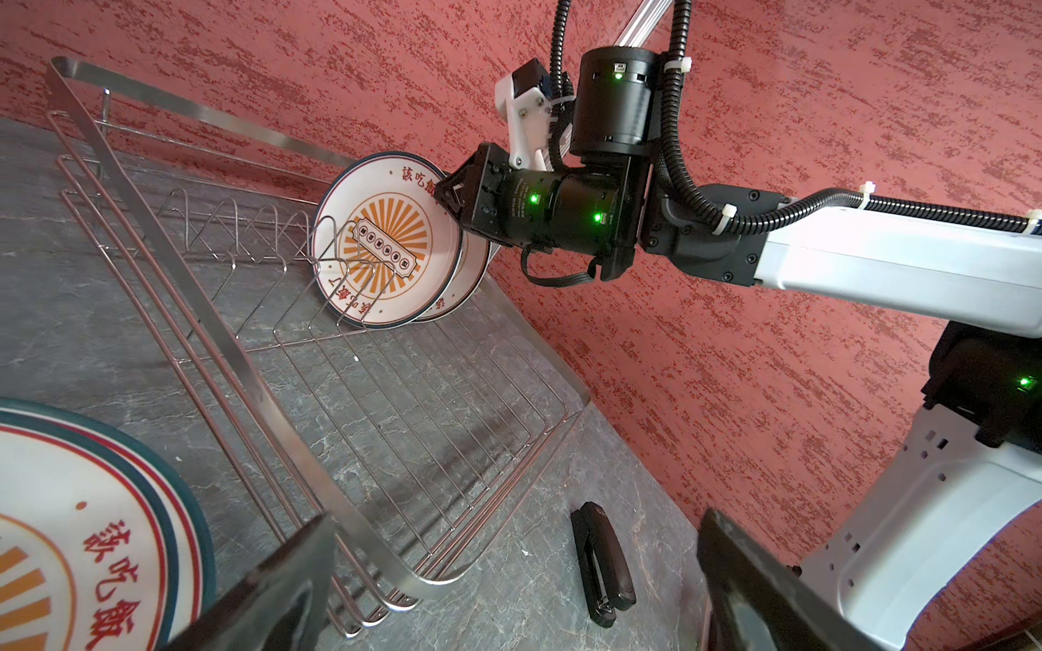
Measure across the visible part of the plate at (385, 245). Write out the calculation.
Real size ≈ 17.9 cm
Edge pixels: (357, 162), (410, 321)
Size in pixels = √((410 - 357)² + (321 - 162)²) = 168 px
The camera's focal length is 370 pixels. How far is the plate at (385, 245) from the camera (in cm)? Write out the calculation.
Distance = focal length × real size / size in pixels = 370 × 17.9 / 168 = 39.4 cm
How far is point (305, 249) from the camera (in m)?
0.461
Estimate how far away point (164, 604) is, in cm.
15.5
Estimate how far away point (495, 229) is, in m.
0.309
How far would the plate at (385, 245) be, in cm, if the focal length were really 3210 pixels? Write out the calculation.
Distance = focal length × real size / size in pixels = 3210 × 17.9 / 168 = 342.0 cm
